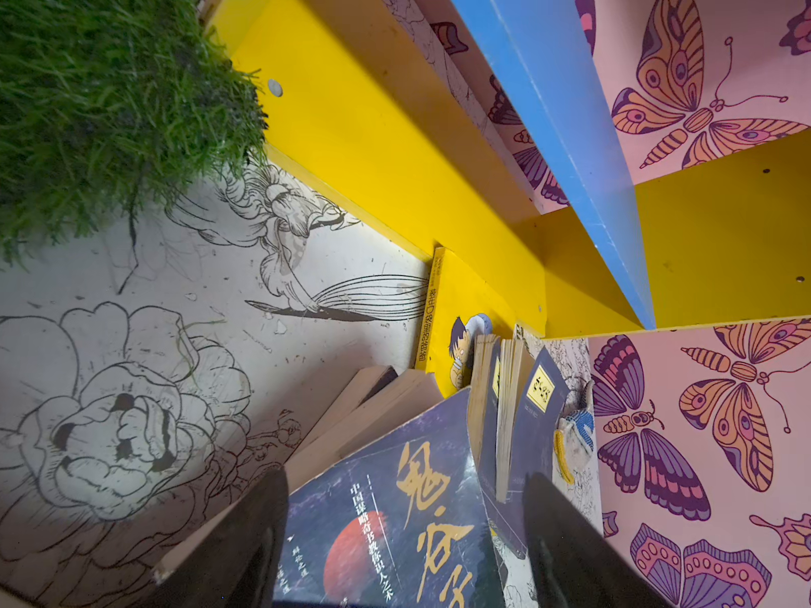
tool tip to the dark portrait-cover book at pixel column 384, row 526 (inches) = 4
